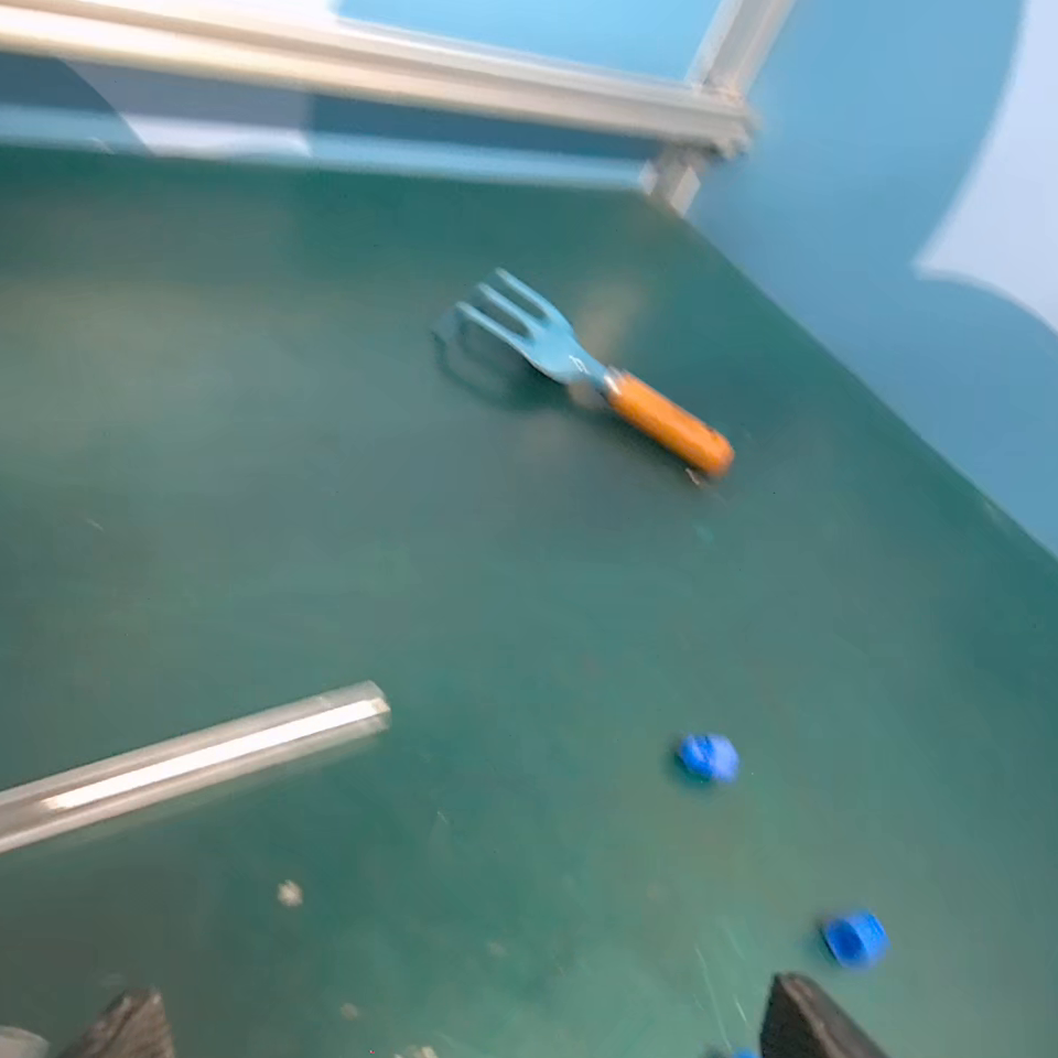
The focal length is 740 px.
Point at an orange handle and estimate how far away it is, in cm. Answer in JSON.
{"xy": [660, 419], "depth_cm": 44.5}
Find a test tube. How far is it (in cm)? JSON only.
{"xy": [29, 813], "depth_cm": 22.1}
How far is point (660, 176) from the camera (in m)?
0.703
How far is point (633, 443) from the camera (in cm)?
44.4
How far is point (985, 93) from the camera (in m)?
0.536
